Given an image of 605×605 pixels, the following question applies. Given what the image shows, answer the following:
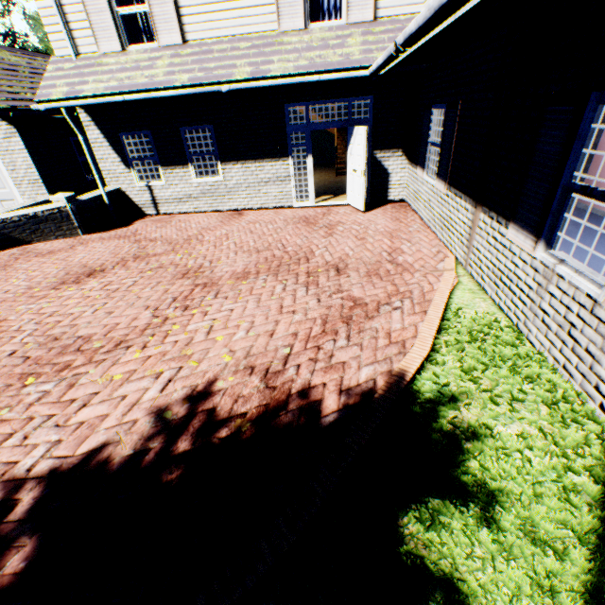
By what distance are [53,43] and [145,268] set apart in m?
7.74

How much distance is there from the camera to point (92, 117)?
931 centimetres

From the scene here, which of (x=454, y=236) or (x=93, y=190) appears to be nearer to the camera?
(x=454, y=236)

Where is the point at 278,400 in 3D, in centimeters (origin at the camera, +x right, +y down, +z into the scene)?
(-25, 100, 309)

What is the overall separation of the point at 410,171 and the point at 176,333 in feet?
26.9

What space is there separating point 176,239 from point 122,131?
448cm

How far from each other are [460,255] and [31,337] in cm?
705

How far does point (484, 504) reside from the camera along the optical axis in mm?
2207

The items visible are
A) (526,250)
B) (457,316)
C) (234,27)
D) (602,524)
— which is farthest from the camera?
(234,27)

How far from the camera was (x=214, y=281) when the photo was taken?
18.5 feet

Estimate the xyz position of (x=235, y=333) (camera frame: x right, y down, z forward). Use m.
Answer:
(-0.91, 0.42, 4.14)

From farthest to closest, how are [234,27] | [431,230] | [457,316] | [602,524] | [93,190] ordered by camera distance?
[93,190]
[234,27]
[431,230]
[457,316]
[602,524]

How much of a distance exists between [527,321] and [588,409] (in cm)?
119

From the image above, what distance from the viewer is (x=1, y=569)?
199cm

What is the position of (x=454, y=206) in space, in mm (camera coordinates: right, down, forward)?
(2960, -1872, 5902)

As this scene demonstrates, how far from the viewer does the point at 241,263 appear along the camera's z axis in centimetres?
637

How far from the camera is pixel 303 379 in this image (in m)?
3.32

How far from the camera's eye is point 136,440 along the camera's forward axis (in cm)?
276

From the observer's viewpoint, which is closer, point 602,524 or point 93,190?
point 602,524

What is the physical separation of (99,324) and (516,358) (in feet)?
18.2

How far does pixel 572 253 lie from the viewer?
18.6 feet

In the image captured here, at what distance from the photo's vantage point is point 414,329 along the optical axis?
4035 mm

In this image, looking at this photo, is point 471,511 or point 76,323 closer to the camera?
point 471,511
